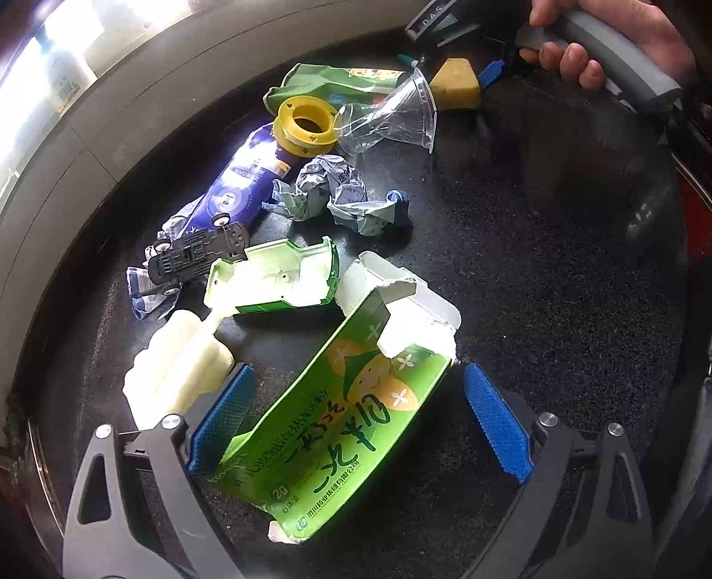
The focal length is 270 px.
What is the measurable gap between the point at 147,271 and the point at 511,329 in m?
0.224

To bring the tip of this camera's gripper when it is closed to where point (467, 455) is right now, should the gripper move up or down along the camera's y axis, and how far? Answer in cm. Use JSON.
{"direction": "down", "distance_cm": 4.3}

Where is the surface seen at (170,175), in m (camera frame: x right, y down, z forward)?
(-0.234, -0.143, 0.261)

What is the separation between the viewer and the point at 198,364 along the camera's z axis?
117 mm

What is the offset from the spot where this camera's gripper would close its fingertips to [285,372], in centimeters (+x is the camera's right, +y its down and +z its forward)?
(-3.8, 0.9, 0.6)

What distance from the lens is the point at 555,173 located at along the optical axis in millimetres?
167

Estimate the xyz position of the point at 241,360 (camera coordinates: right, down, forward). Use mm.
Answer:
(-66, 40, 143)

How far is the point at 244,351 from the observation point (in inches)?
5.72

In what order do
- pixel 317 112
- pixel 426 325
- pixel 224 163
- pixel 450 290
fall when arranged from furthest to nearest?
pixel 224 163 > pixel 317 112 > pixel 450 290 > pixel 426 325

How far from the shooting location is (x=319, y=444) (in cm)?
9.7

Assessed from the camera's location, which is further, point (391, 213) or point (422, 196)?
point (422, 196)

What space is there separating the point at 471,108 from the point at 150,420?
1.193 ft

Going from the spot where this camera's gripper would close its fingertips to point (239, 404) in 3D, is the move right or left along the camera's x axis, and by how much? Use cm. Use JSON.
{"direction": "left", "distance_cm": 4.5}

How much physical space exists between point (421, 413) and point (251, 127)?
0.331m

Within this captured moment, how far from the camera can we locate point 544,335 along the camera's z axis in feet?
0.395

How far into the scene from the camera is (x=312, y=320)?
147 mm

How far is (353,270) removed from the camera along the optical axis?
0.449 feet

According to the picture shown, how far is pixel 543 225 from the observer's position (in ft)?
0.486

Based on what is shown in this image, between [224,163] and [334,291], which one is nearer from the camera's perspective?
[334,291]

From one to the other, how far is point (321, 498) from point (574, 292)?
0.554 feet

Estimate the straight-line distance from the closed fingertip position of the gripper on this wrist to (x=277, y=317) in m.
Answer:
0.053

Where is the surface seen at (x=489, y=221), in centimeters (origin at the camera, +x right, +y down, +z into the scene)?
(8.4, -4.4, 15.6)

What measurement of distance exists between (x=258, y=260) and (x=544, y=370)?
6.41 inches

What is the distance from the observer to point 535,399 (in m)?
0.108

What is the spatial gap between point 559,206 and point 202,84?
1.311ft

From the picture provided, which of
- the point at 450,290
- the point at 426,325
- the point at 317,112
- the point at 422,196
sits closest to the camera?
the point at 426,325

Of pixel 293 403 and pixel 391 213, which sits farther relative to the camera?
pixel 391 213
